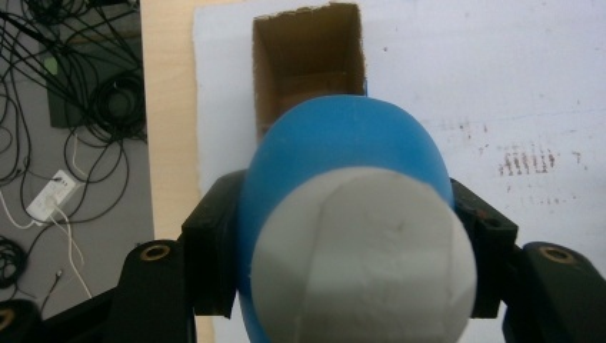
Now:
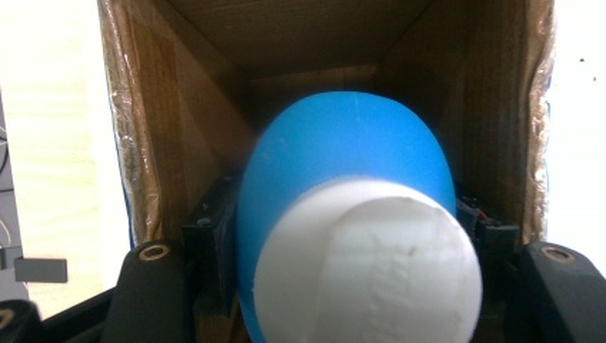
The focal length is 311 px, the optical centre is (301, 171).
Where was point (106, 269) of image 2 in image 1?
hidden
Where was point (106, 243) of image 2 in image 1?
hidden
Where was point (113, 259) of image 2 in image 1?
hidden
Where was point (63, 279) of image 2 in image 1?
hidden
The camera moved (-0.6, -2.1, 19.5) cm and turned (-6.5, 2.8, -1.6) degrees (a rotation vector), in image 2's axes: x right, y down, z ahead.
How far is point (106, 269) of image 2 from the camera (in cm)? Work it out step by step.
Same point in image 1: hidden, so can't triangulate
Depth ≈ 25.7 cm
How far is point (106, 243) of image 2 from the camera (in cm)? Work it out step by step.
Same point in image 1: hidden, so can't triangulate
Depth ≈ 25.5 cm
